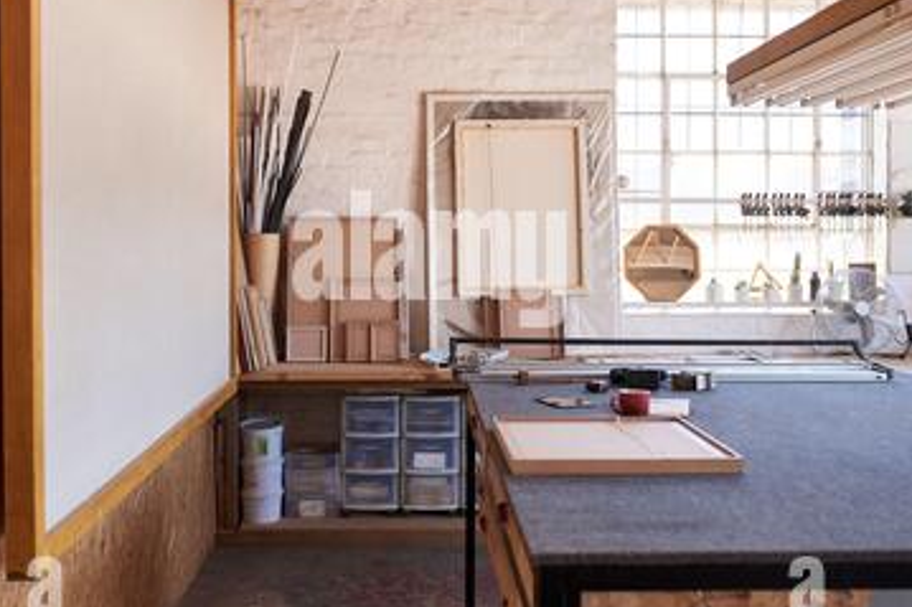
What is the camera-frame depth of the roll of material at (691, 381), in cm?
292.6
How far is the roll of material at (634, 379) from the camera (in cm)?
294.2
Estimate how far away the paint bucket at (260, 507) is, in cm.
431.6
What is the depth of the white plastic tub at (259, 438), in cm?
428.9
